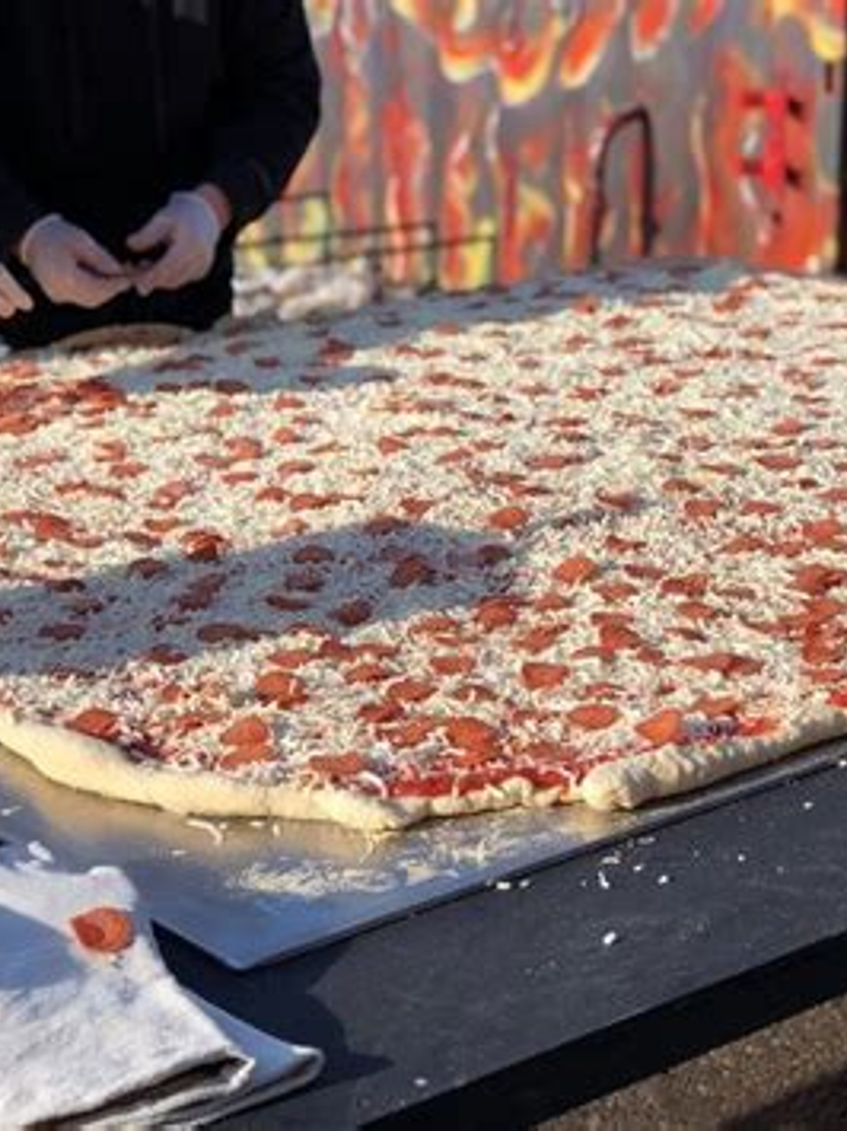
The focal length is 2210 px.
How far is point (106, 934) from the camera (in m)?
1.87
